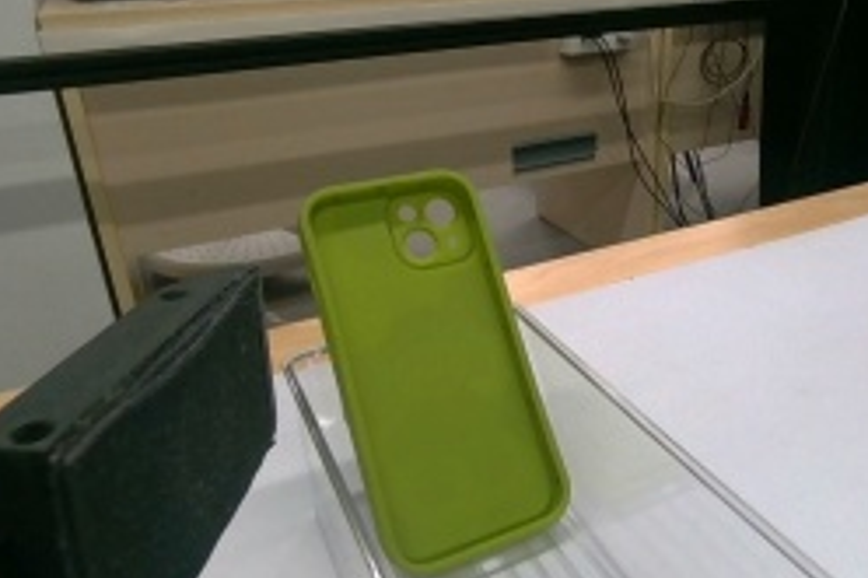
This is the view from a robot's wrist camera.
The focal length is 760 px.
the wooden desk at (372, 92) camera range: 57.1 inches
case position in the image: (432, 369)
